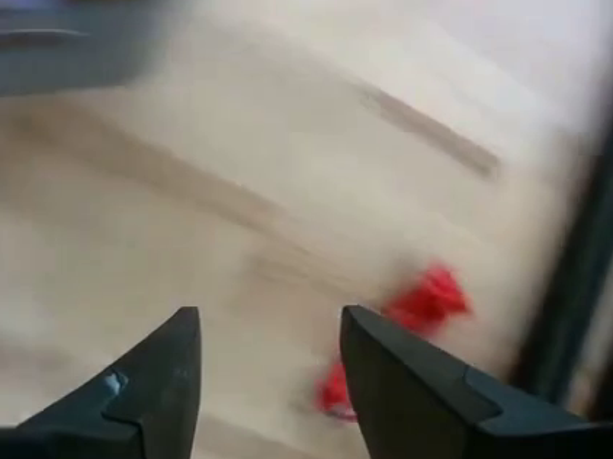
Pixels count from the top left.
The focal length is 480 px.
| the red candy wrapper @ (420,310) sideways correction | 7.7 centimeters right. |
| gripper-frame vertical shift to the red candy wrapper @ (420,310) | 5.2 centimeters down. |
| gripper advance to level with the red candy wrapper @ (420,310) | 11.0 centimeters. |
